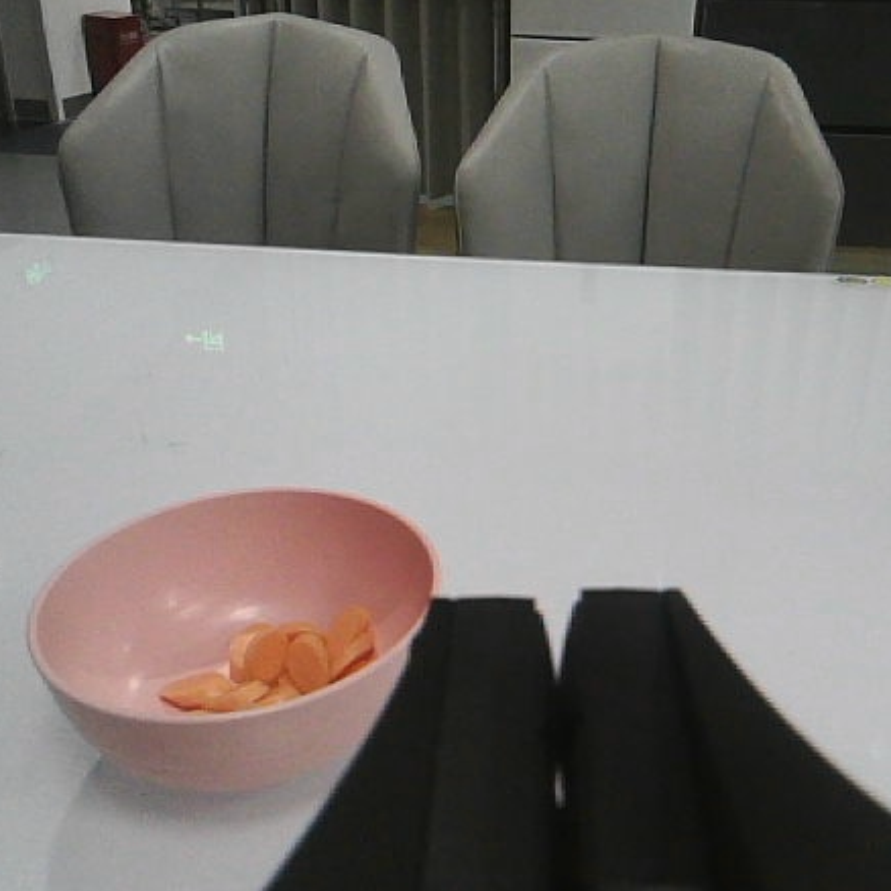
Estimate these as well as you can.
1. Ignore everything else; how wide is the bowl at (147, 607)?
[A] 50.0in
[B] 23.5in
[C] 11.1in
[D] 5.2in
[D]
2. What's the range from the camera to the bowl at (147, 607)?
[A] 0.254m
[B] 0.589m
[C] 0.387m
[C]
